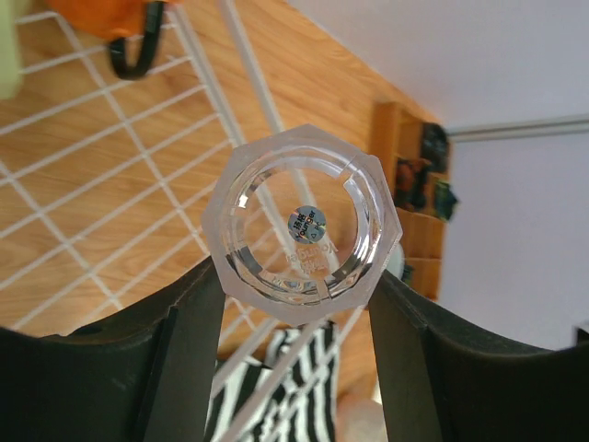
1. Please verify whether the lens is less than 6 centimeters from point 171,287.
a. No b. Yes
a
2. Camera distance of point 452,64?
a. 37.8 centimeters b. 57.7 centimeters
b
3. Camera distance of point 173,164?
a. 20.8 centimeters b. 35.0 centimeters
b
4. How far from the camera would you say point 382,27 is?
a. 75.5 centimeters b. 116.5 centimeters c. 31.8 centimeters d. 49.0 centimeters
d
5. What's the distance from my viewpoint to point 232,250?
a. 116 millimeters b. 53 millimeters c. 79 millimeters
a
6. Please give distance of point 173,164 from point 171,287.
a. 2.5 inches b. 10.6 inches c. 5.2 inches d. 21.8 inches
b
